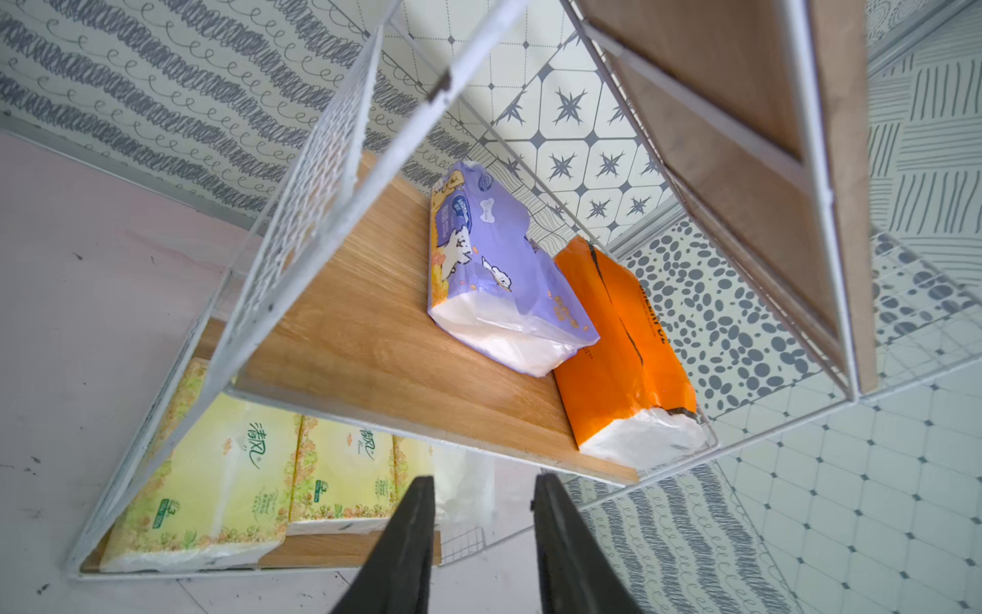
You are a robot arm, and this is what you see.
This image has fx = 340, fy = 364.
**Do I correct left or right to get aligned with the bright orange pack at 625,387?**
Right

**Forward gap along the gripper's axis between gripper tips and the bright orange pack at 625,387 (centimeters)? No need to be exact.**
11 cm

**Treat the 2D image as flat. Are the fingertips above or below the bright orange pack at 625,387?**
Below

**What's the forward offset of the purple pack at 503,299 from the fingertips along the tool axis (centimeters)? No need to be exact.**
11 cm

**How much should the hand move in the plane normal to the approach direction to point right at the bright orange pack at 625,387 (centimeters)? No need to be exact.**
9 cm to the right and 6 cm down

